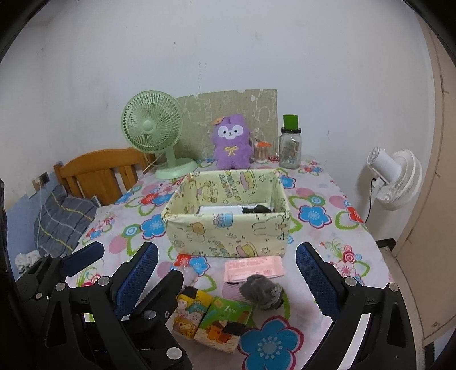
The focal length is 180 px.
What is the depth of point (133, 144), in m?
0.520
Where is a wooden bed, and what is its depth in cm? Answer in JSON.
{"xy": [99, 173], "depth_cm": 82.3}
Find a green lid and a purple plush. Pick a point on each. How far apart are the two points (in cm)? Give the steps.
Green lid: pixel (290, 122), depth ~ 51.0 cm
Purple plush: pixel (232, 142), depth ~ 58.8 cm
Difference across the image ~ 19.5 cm
Depth difference = 58.8 - 51.0 = 7.8 cm
Straight-line distance = sqrt(difference across the image**2 + depth difference**2) = sqrt(19.5**2 + 7.8**2) = 21.0 cm
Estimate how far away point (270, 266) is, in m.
0.251
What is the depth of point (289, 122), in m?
0.513
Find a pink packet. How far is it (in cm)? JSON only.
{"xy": [253, 267], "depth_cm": 25.4}
